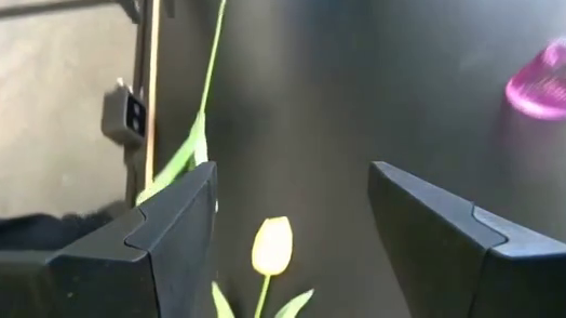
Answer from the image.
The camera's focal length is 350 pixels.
The approach depth from the fingertips to the purple vase at (554,85) is about 213 millimeters.
The side offset from the fingertips to the purple vase at (554,85) works out to 250 millimeters to the right.
